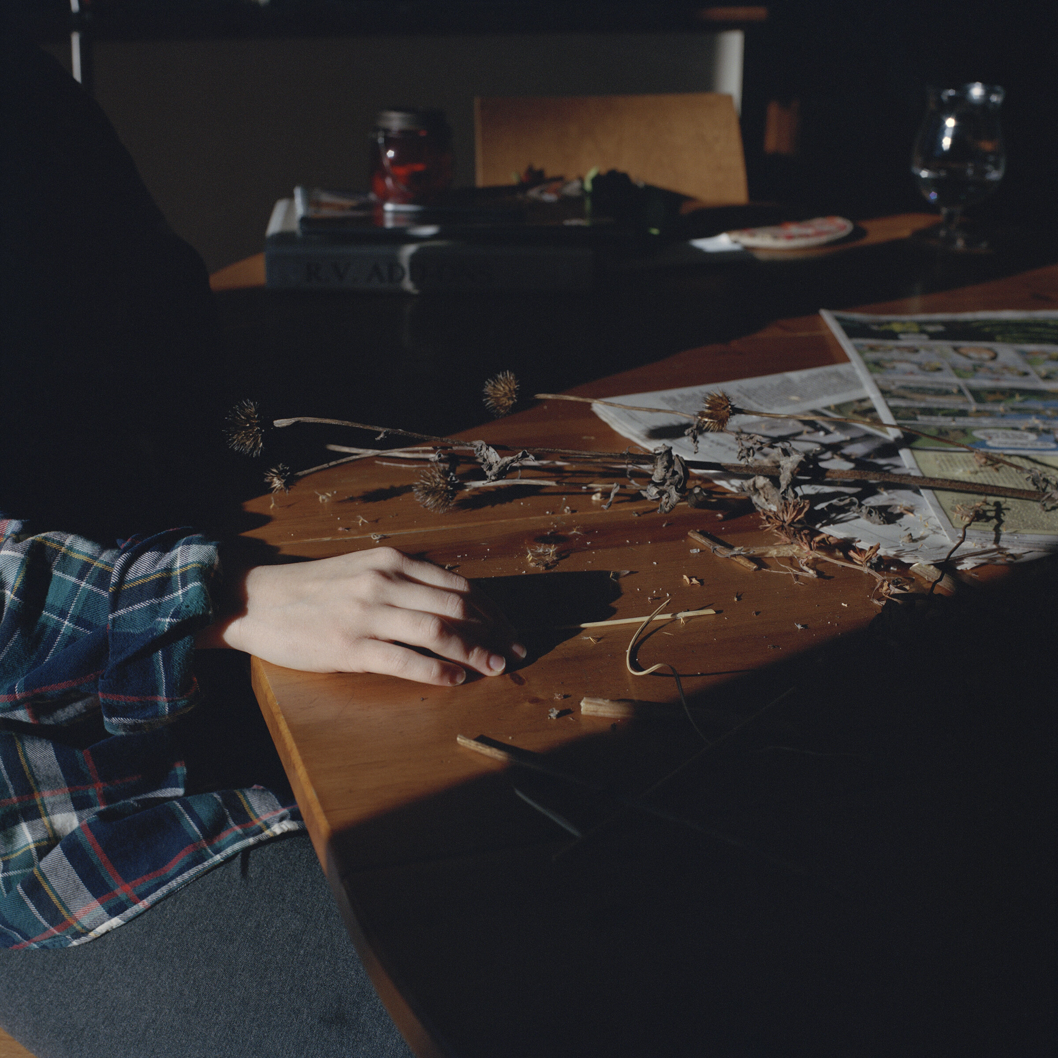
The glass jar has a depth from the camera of 131 centimeters.
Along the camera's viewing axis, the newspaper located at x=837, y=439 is 94 centimeters out.
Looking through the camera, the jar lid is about 129 centimeters away.
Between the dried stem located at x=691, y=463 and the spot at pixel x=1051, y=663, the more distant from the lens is the dried stem located at x=691, y=463.
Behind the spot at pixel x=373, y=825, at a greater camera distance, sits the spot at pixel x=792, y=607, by 13 centimeters.
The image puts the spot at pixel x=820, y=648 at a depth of 72 centimeters.
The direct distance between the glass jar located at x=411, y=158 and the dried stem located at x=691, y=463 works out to 63 centimeters.
